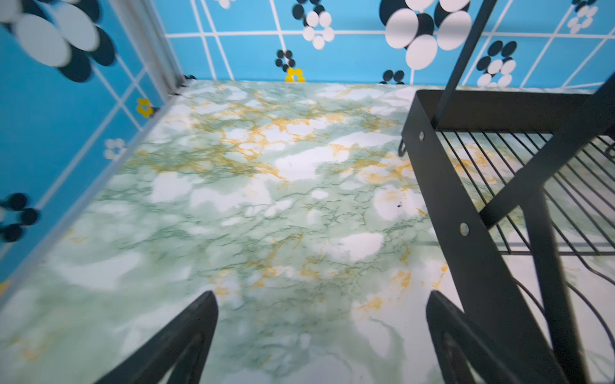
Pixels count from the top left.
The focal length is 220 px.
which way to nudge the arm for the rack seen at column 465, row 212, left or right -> right
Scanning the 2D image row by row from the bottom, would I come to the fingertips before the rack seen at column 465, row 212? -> yes
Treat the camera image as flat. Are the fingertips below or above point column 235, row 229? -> below
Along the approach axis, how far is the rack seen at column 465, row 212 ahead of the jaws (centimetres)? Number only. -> 6.2
